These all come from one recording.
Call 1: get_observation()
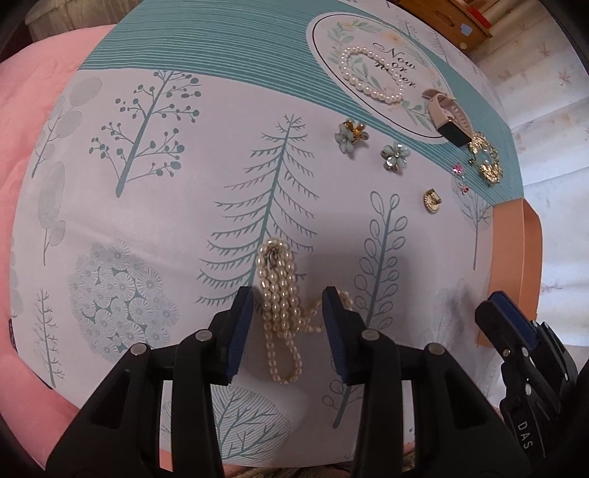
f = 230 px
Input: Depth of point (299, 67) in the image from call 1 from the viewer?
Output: Somewhere near 15.1 cm.
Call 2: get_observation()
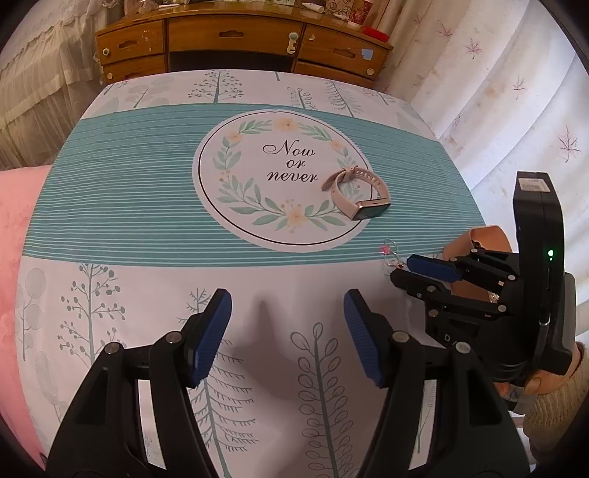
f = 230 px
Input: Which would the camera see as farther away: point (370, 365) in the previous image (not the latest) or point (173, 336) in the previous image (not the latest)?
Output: Point (173, 336) in the previous image (not the latest).
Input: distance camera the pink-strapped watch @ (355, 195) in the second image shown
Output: I'd estimate 23.4 cm.
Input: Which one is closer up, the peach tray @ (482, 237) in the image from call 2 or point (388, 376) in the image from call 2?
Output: Should be point (388, 376) in the image from call 2.
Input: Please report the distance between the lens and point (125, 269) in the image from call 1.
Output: The depth is 11.3 cm.
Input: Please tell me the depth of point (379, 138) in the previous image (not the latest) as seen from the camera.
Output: It's about 15.9 cm away.
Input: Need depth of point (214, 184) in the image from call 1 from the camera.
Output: About 13.0 cm from the camera.
